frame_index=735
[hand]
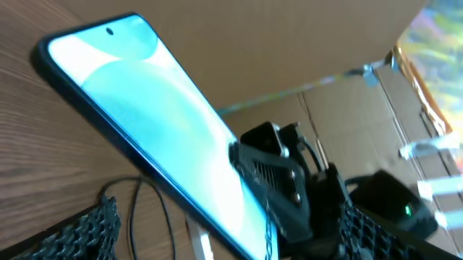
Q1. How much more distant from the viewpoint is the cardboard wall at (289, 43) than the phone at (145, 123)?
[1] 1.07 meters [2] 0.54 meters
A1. [2]

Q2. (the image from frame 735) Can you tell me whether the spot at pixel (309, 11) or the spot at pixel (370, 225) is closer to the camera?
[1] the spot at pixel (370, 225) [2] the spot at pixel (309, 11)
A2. [1]

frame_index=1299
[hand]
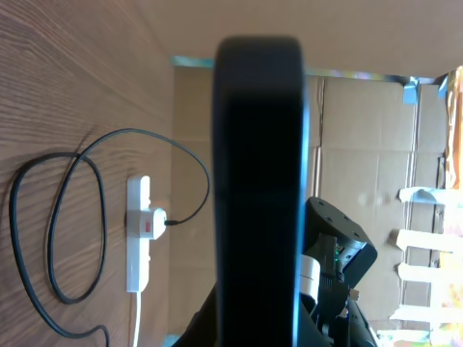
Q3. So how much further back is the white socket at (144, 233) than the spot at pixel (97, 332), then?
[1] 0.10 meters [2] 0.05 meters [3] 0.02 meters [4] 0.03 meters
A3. [1]

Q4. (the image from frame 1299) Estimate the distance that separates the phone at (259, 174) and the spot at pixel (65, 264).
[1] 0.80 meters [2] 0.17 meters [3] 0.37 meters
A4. [3]

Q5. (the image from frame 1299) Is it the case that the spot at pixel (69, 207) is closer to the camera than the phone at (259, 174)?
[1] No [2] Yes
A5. [1]

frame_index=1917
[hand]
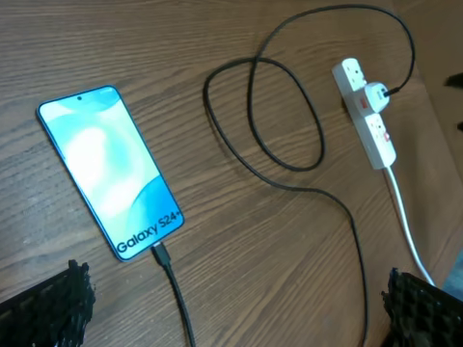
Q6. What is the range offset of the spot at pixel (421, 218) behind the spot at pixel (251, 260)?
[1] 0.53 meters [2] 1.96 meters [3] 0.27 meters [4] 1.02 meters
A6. [3]

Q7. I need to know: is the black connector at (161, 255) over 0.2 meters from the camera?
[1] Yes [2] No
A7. [1]

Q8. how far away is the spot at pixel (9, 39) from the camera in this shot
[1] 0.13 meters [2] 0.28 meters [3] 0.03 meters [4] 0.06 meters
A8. [2]

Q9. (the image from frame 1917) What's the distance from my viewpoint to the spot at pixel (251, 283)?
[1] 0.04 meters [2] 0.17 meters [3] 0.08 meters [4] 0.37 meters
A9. [4]

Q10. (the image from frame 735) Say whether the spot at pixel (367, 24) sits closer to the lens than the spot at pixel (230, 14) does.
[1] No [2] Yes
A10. [1]

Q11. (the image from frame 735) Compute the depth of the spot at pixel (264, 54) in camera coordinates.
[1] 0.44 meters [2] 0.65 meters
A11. [2]

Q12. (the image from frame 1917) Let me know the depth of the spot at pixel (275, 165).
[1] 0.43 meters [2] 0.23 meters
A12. [1]

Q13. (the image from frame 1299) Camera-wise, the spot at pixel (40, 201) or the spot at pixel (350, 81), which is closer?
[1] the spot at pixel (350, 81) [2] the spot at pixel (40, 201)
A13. [2]

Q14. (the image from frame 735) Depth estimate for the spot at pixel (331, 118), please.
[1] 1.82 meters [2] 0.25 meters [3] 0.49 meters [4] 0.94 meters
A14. [4]

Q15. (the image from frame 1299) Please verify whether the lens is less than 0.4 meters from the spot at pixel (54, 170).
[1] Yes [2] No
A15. [1]

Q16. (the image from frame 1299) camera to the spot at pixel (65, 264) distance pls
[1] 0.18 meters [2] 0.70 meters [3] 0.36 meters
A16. [3]

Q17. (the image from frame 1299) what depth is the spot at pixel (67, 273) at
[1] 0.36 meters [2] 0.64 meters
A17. [1]

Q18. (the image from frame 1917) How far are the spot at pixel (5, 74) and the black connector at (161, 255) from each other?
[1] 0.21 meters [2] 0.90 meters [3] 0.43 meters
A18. [1]

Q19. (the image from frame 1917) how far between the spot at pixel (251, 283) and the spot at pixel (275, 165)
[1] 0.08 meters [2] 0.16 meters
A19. [2]

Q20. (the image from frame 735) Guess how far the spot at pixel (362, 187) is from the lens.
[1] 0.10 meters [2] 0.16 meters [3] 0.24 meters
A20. [3]

